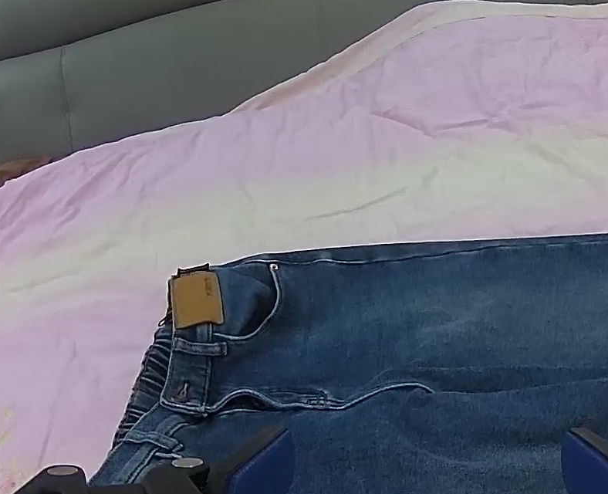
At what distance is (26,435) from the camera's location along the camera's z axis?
1.635 ft

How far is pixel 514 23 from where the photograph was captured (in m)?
1.01

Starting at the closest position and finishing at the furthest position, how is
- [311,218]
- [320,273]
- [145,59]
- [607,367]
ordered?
[607,367] < [320,273] < [311,218] < [145,59]

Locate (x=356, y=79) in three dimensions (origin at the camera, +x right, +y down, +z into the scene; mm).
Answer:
(92, -320, 1066)

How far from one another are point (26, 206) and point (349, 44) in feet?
2.39

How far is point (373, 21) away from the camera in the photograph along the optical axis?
1.18 metres

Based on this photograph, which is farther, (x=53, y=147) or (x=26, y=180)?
(x=53, y=147)

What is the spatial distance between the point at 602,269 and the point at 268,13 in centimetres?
95.3

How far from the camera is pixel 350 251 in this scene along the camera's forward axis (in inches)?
24.19

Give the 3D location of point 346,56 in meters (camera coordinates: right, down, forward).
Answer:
(0.077, -0.397, 1.157)

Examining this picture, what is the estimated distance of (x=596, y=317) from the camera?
0.48m

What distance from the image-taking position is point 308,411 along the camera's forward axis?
0.43m

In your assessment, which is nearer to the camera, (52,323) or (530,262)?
(530,262)

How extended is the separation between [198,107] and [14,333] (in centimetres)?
72.0

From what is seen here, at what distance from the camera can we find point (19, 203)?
3.037 feet

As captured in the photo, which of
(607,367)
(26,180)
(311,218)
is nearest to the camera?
(607,367)

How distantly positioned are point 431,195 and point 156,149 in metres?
0.53

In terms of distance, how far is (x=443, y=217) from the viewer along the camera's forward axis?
2.195 feet

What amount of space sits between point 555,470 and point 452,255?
29.1 centimetres

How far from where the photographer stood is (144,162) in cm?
98.2

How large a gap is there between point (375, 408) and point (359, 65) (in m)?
0.87

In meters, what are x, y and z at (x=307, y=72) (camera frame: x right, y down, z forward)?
(-0.003, -0.365, 1.179)
